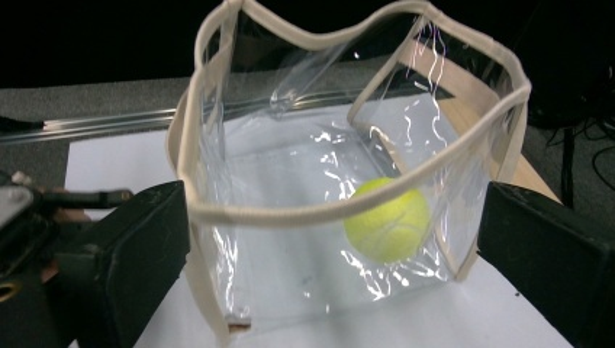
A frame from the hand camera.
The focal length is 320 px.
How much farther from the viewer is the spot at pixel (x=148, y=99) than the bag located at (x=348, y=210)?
Approx. 46.5 inches
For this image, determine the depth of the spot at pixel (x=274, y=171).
Approx. 15.1 inches
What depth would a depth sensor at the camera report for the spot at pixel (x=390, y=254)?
Approx. 13.2 inches
